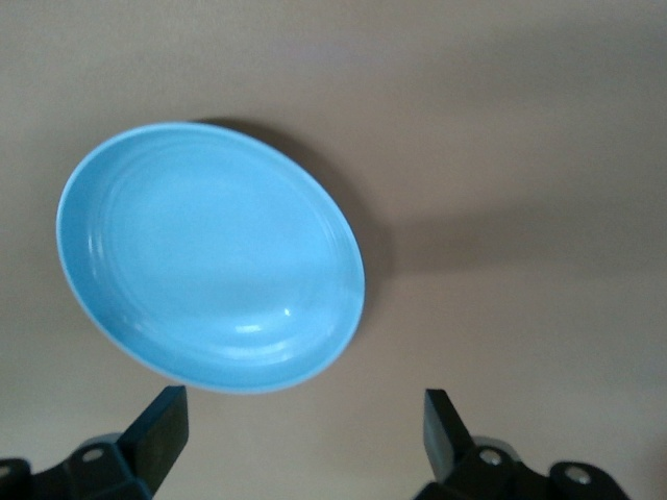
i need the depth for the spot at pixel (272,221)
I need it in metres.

About 0.252 metres.

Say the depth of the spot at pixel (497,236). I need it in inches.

About 9.9 inches.

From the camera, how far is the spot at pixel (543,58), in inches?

About 8.0 inches.

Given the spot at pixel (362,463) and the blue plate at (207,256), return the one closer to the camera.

The blue plate at (207,256).

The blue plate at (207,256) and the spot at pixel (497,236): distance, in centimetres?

About 18.9 centimetres.

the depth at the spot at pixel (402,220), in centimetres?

About 25.3 centimetres.

